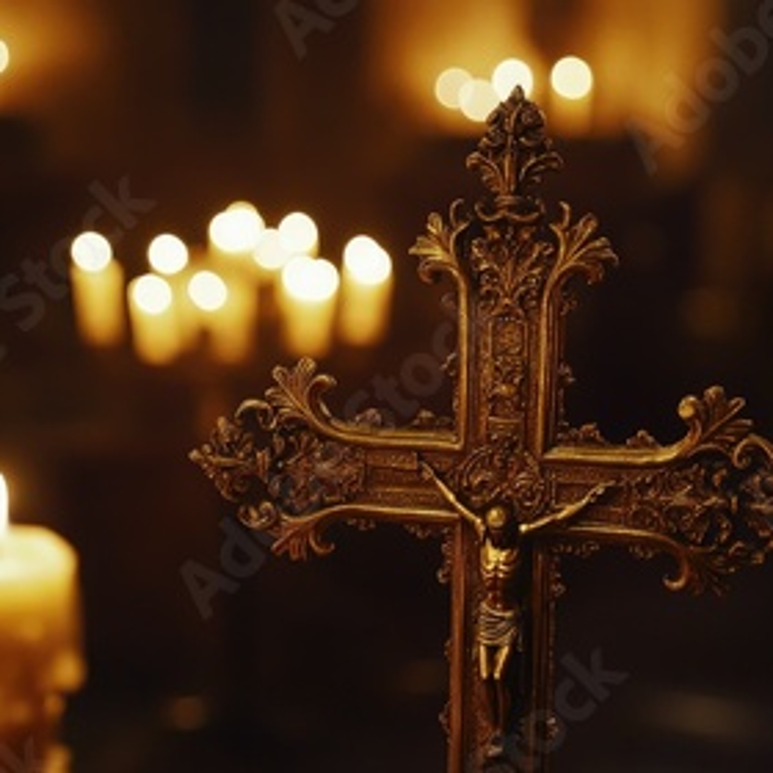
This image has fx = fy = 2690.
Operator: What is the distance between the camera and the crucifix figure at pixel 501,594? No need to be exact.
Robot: 128 centimeters
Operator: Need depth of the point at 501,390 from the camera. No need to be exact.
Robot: 128 centimeters
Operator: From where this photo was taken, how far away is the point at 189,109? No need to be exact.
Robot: 153 centimeters
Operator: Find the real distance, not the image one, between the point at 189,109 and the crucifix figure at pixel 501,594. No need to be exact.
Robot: 39 centimeters
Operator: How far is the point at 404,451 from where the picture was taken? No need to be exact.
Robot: 130 centimeters
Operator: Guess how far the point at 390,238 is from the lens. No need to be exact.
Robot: 147 centimeters
